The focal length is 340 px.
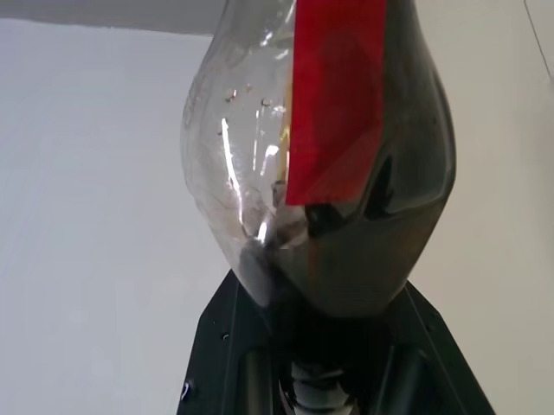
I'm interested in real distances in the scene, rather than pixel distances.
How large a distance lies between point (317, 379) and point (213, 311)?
2.5 cm

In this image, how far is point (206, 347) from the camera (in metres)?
0.061

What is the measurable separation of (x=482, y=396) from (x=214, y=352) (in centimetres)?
4.6

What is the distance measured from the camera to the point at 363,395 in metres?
0.070

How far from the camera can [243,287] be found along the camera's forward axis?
71 mm

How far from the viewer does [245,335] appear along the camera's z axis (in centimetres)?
6.3

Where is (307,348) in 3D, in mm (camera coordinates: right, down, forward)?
(6, 27, 65)

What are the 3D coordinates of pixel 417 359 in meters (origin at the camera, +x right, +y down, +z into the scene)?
(0.026, 0.028, 0.062)

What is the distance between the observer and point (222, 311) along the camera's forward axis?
0.068 meters

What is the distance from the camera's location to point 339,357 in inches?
2.61

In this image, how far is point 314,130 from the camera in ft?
0.190

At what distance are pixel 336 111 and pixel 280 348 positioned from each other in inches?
1.79

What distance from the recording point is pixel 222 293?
0.239ft

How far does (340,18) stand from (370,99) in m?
0.013

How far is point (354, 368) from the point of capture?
0.068 meters

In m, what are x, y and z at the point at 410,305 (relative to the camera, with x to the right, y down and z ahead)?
(0.028, 0.021, 0.072)

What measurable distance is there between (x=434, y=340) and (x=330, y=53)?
55 mm
